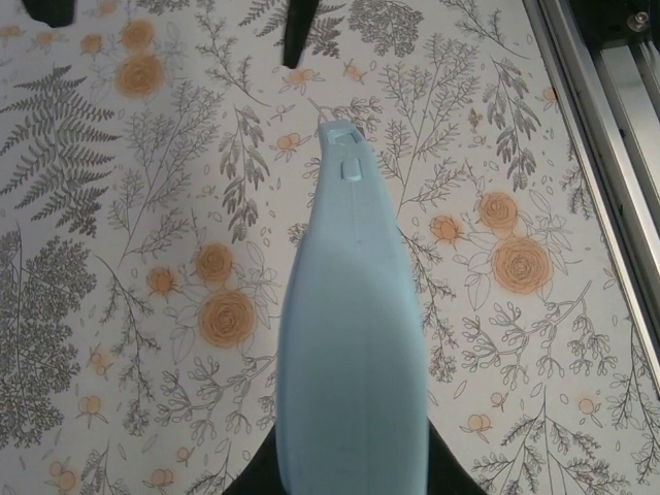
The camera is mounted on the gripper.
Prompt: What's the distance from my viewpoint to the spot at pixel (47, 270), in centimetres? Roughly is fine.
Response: Maybe 33 cm.

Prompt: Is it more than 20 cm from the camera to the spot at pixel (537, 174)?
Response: yep

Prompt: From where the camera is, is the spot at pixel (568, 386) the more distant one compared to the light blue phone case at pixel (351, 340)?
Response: yep

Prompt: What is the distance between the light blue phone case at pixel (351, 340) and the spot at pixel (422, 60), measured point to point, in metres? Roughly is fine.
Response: Roughly 0.33 m in a straight line.

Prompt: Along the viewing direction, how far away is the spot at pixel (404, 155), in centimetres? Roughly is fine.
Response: It's roughly 33 cm from the lens.

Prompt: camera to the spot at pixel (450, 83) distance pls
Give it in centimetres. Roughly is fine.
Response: The spot at pixel (450, 83) sits about 34 cm away.

